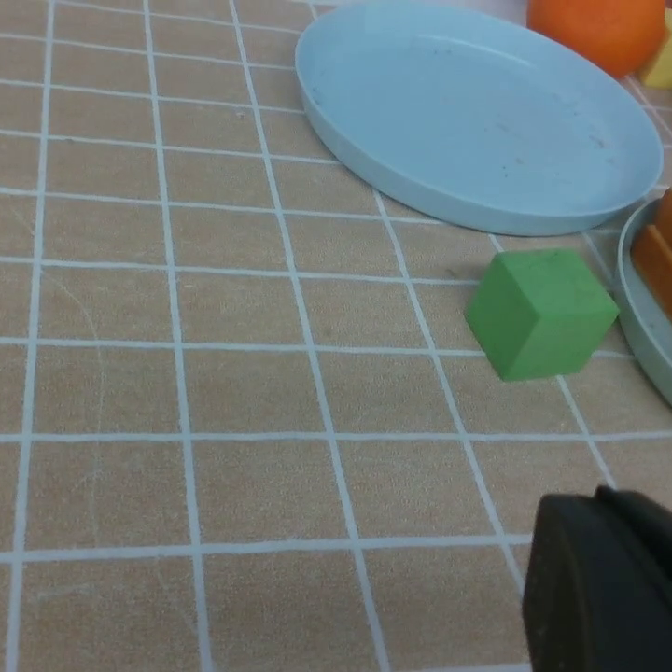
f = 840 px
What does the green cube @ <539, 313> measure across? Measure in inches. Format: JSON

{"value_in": 1.8}

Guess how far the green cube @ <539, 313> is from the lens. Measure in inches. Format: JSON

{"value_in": 11.2}

